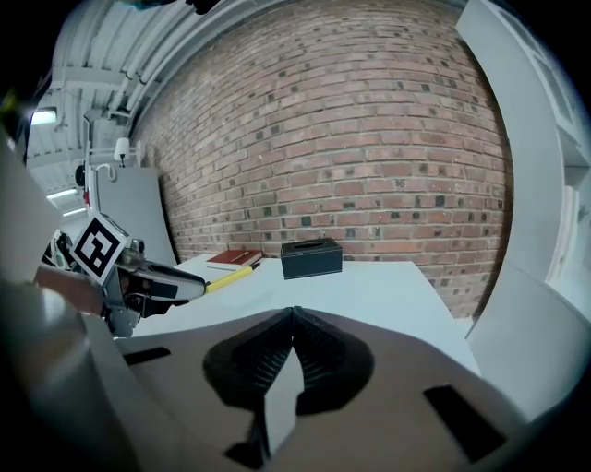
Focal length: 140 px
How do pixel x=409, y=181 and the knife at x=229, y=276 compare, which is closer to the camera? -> The knife at x=229, y=276
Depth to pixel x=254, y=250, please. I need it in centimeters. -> 70 centimeters
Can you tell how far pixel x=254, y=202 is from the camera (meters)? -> 0.63 meters
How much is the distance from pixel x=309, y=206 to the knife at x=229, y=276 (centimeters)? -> 41 centimeters
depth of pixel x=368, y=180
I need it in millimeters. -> 444 millimeters
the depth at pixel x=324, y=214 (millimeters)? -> 535 millimeters
